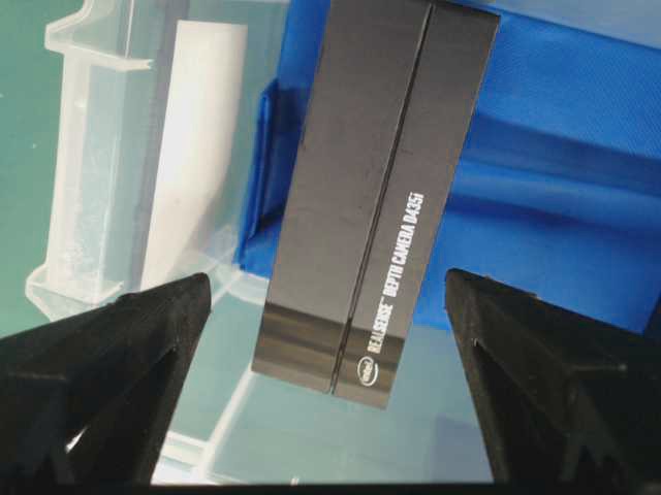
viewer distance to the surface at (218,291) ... 31.4 centimetres
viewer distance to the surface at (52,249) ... 19.6 centimetres
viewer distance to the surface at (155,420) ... 12.7 centimetres
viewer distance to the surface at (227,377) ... 28.6 centimetres
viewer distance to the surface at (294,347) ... 24.6 centimetres
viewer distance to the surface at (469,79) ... 20.5 centimetres
